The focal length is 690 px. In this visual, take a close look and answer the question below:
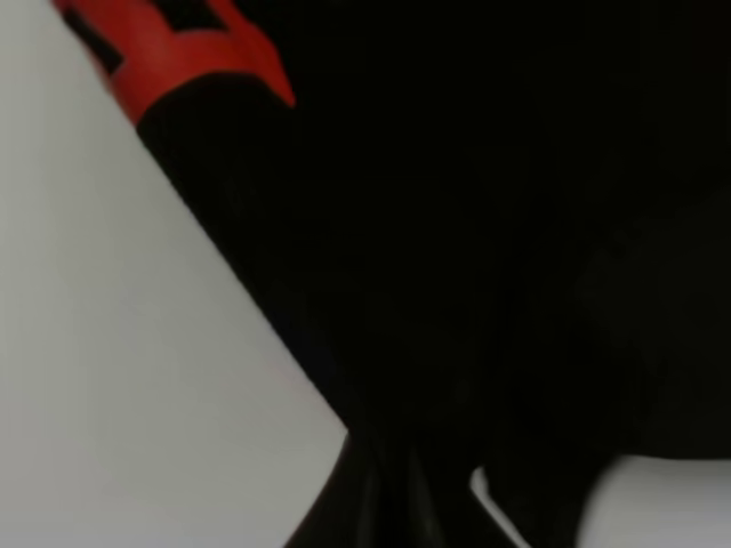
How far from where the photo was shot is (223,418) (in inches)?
10.17

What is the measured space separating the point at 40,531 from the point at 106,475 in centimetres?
4.0

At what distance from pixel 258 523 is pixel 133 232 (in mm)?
123

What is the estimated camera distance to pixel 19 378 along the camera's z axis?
0.839ft

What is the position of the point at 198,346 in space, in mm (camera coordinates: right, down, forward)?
(-61, 26, 249)

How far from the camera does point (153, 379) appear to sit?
0.834 feet

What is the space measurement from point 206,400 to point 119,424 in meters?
0.035

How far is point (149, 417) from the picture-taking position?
25.9 cm

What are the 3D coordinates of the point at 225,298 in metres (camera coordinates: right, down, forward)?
(-0.050, 0.008, 0.243)

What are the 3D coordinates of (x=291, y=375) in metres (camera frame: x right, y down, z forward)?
(-0.028, 0.036, 0.253)

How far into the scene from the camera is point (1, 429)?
0.864 feet

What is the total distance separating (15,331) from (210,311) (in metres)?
0.071

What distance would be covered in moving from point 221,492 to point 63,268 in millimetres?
102

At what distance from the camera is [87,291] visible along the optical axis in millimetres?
244

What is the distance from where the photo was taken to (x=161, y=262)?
240mm

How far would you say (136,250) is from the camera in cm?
23.8

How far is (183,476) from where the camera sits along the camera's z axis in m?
0.267

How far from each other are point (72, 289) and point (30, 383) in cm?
4.2
